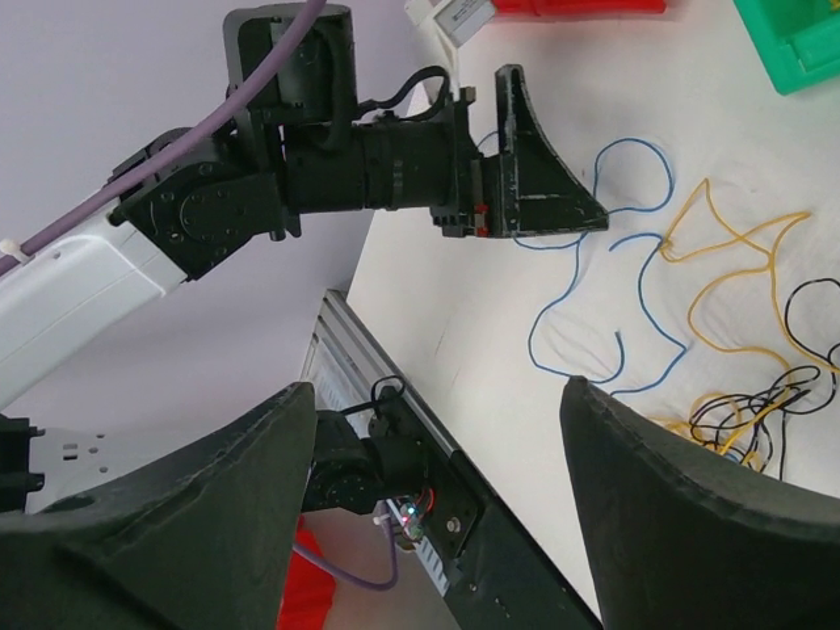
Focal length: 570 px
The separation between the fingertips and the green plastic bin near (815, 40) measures 27.3 cm.
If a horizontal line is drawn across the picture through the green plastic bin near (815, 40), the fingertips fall below it.
